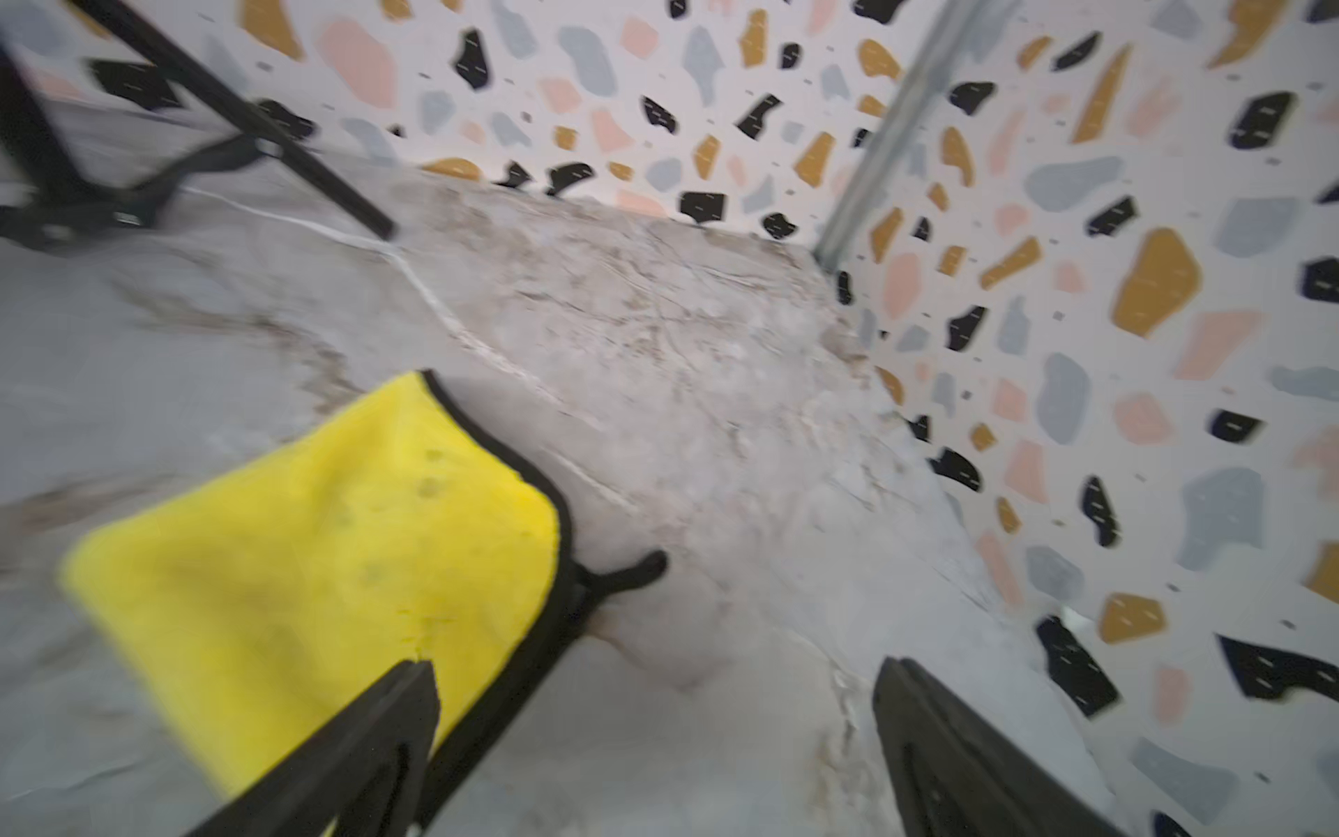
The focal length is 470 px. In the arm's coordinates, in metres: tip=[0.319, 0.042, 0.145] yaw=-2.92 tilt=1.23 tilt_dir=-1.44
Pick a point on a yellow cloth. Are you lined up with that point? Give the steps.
Yellow cloth: at (312, 572)
Spot straight below the gripper: (583, 785)
Offset right in the image ≈ -0.121 m
Offset up in the image ≈ 0.059 m
Image right, in the arm's axes = (cos(yaw), sin(yaw)) = (cos(-2.92), sin(-2.92)) = (-0.976, -0.220)
Image up, in the arm's axes = (-sin(yaw), cos(yaw)) = (0.220, -0.976)
Move = offset right × image right + offset up × image up = -0.121 × (-0.976, -0.220) + 0.059 × (0.220, -0.976) = (0.131, -0.031) m
Target = tip + move = (0.319, 0.042) + (0.131, -0.031) = (0.450, 0.011) m
Distance to move = √(0.131² + (-0.031)²) = 0.135 m
Lined up (within 0.02 m)? 0.135 ≥ 0.02, so no
